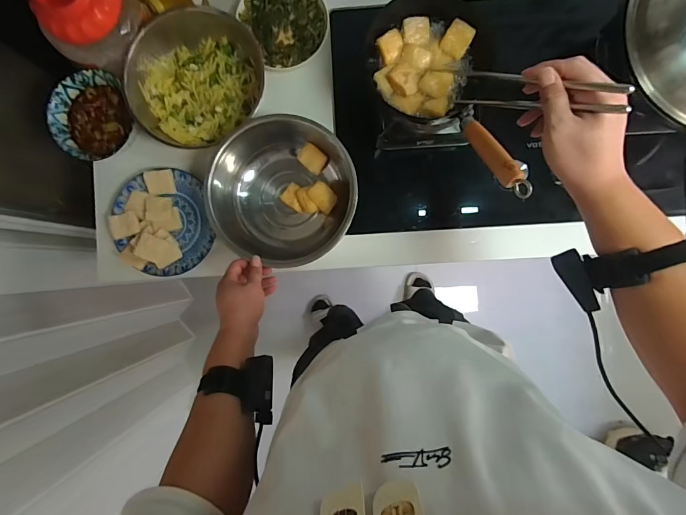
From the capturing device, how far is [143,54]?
0.673 metres

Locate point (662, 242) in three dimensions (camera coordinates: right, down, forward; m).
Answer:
(0.306, -0.015, 0.349)

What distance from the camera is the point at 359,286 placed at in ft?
5.714

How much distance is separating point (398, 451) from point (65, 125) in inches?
31.37

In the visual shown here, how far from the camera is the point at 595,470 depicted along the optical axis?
23.2 cm

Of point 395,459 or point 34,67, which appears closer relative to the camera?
point 395,459

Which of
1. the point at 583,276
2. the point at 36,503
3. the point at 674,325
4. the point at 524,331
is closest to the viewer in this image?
the point at 674,325

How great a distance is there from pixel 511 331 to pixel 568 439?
4.964 ft

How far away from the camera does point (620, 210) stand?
13.93 inches

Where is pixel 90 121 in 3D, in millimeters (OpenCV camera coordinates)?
(-480, -258, 693)

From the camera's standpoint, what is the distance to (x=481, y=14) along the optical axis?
3.237 feet

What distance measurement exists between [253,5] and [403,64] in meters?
0.337

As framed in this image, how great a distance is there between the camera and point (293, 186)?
70.8 cm

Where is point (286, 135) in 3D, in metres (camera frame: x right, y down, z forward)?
(-0.098, -0.213, 0.635)

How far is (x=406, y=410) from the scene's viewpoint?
315mm

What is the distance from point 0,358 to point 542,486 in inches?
42.99

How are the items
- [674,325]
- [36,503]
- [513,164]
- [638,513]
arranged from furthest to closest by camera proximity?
[36,503] > [513,164] > [674,325] > [638,513]

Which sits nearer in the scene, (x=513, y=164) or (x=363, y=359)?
(x=363, y=359)

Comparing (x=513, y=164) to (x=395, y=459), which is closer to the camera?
(x=395, y=459)

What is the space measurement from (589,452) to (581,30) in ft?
3.531

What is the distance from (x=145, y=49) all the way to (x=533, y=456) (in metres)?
0.820

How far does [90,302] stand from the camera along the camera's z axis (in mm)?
1042

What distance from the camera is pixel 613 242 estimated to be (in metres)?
0.373
